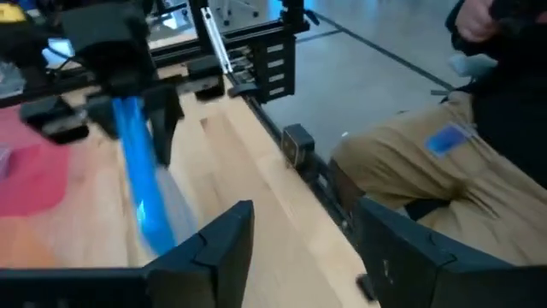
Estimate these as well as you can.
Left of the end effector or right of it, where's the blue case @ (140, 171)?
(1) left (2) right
1
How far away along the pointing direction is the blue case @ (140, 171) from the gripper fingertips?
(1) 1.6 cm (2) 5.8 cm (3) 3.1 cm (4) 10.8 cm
4
